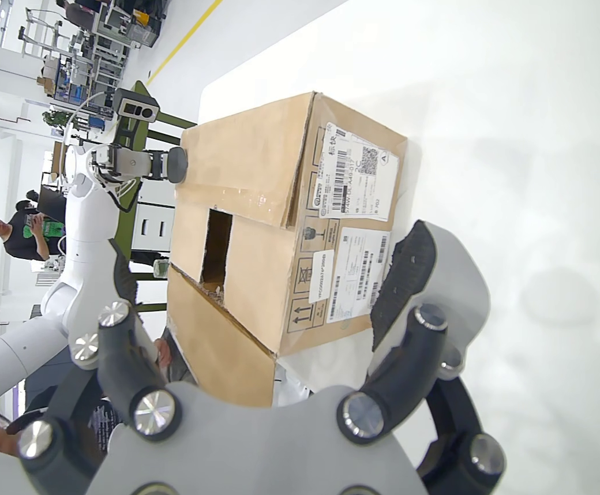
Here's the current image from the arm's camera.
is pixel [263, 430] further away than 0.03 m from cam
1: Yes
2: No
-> 1
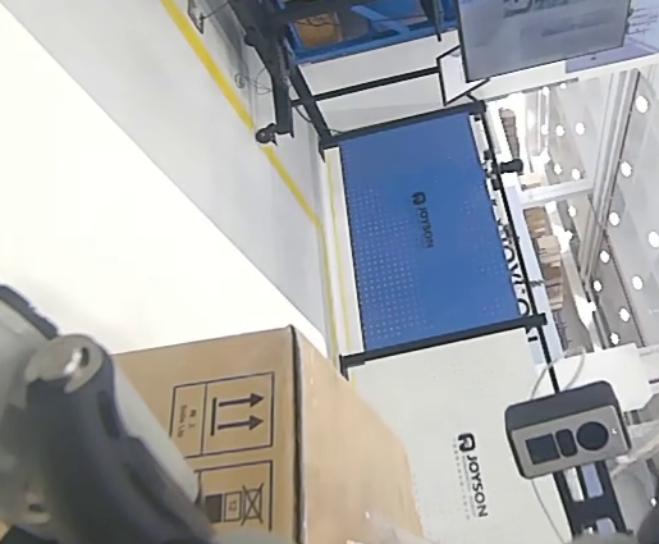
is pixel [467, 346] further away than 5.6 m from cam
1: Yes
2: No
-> 2
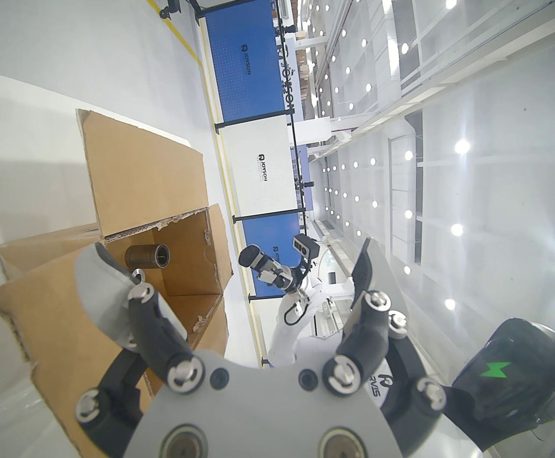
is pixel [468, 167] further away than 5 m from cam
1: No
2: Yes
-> 1
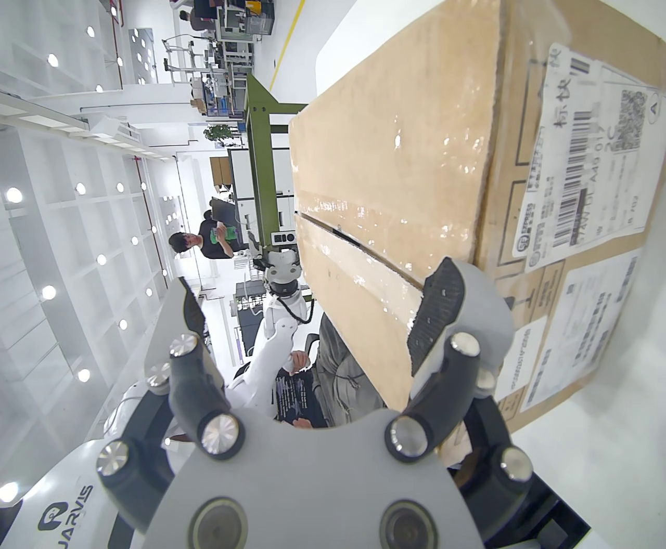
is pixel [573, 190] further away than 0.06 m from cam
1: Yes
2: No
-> 1
